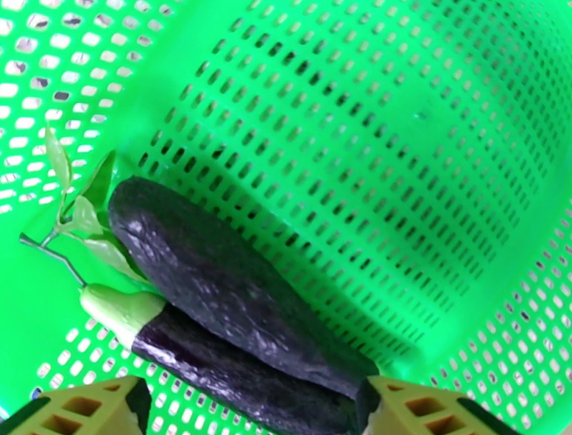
The z-distance from the camera to the pale green stem near <118, 309> is 12.4cm.
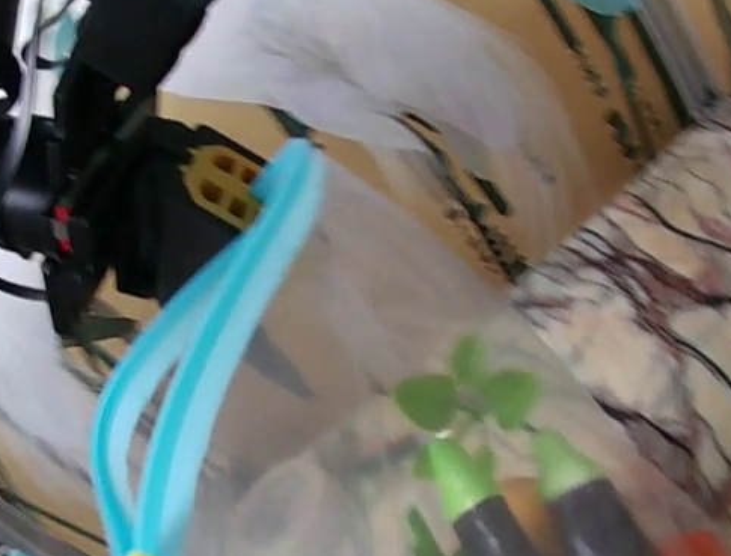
The z-distance from the camera to pixel <653, 372> is 40.5cm.
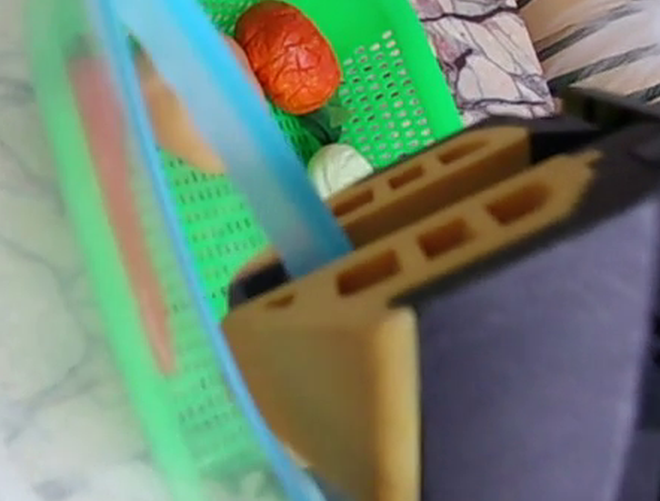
The z-distance from the camera to pixel <509, 46> is 69.1cm.
